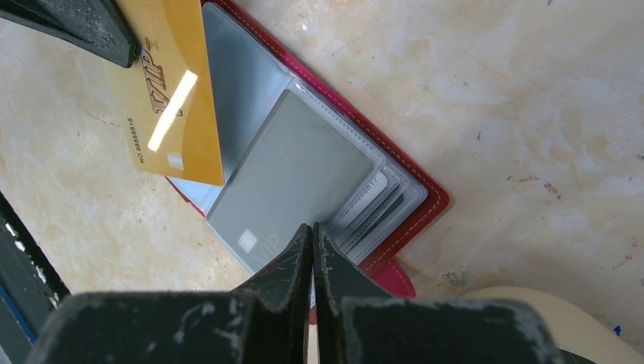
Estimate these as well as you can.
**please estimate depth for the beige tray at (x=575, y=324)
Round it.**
approx. 0.11 m

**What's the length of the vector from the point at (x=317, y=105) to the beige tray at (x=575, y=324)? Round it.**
approx. 0.13 m

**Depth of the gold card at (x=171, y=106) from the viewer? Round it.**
approx. 0.15 m

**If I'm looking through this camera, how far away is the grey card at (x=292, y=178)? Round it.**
approx. 0.15 m

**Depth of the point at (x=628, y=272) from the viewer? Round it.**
approx. 0.12 m

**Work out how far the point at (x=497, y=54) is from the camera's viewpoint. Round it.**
approx. 0.13 m

